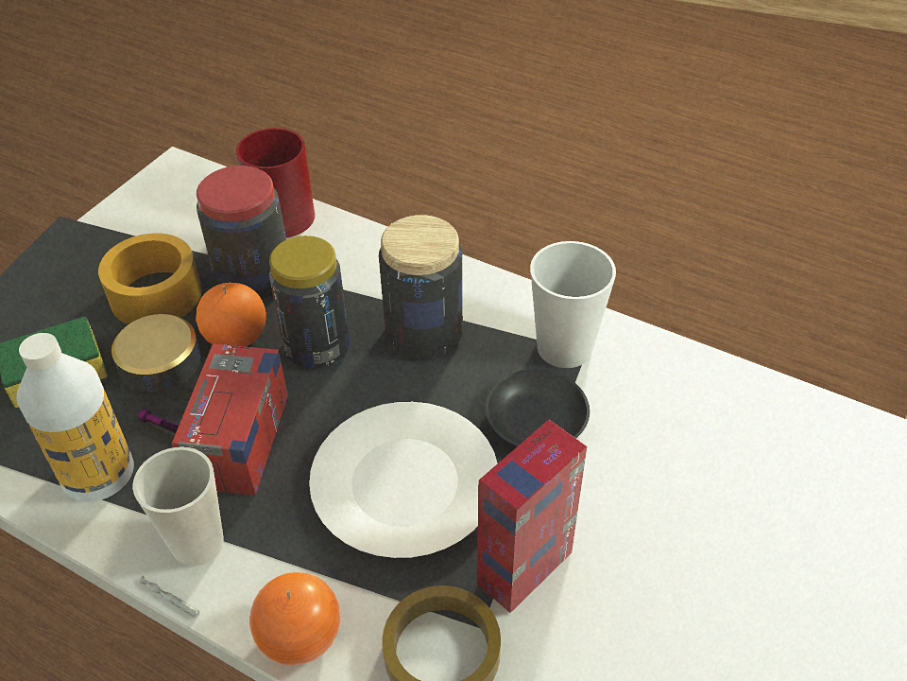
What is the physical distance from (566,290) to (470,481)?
0.24m

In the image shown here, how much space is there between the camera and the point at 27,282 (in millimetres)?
1112

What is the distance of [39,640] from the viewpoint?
1694 millimetres

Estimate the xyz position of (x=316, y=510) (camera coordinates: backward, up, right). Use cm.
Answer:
(-87.9, -15.3, -12.3)

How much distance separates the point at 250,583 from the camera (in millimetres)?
847

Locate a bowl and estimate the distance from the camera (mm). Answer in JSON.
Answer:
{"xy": [536, 404], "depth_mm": 975}

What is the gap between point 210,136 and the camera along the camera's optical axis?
272.0 cm

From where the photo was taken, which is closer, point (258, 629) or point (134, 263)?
point (258, 629)

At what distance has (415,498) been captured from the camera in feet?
2.95

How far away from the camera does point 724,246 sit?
7.805ft

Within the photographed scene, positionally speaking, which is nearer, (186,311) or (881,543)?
(881,543)

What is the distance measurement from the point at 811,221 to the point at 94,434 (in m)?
2.03

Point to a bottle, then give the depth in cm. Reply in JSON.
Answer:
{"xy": [73, 421], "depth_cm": 82.7}

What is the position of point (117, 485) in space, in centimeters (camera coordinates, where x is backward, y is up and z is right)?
(-90.9, -13.5, -31.3)

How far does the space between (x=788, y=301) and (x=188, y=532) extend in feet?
5.78

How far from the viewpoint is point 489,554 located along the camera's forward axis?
31.02 inches

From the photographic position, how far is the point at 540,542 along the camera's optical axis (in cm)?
78.6

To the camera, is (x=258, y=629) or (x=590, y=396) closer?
(x=258, y=629)

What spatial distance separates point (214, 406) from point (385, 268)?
0.21 m
